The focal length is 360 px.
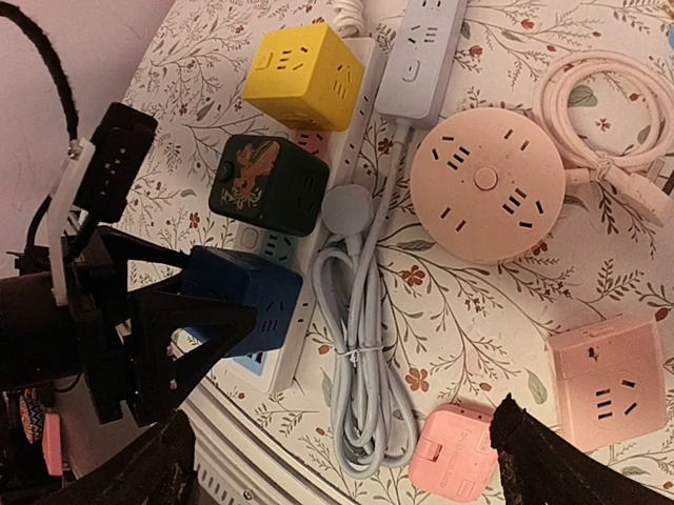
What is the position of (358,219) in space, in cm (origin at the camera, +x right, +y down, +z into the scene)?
(1.3, -2.1, 24.0)

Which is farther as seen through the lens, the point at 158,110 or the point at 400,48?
the point at 158,110

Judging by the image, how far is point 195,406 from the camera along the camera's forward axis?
13.37 inches

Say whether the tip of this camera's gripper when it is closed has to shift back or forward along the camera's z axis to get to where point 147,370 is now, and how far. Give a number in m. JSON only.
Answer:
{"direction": "forward", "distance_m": 0.043}

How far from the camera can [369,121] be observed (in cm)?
27.9

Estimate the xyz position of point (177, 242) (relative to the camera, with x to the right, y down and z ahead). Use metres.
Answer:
(-0.183, -0.009, 0.380)

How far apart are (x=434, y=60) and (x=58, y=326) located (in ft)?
0.928

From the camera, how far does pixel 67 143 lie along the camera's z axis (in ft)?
1.705

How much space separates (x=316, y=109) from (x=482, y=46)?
0.150 m

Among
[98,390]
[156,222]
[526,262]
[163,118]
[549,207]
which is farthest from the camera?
[163,118]

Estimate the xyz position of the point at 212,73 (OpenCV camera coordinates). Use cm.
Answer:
(-16.0, -22.4, 39.6)

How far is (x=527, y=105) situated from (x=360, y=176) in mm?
140

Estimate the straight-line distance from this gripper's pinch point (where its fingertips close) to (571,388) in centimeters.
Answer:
12.4

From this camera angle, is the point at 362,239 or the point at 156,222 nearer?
the point at 362,239

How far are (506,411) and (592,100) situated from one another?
9.13 inches

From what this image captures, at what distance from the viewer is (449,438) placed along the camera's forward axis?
20.7cm

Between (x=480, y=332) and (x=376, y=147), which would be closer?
(x=480, y=332)

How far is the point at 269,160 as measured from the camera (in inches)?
8.23

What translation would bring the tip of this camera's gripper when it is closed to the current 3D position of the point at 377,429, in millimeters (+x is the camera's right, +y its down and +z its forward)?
(26, 74, 138)

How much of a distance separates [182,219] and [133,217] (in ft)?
0.395

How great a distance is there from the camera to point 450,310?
0.770 feet

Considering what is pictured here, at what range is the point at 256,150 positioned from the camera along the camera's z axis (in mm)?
215

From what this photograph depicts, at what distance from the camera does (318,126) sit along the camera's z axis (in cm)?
25.8

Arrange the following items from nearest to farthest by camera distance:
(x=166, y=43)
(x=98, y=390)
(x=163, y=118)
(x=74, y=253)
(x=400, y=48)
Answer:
(x=98, y=390) < (x=74, y=253) < (x=400, y=48) < (x=163, y=118) < (x=166, y=43)

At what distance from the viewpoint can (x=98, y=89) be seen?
527 mm

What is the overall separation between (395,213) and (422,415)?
0.149m

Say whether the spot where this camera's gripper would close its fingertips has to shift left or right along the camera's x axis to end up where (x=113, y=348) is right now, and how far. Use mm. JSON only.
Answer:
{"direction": "left", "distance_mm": 101}
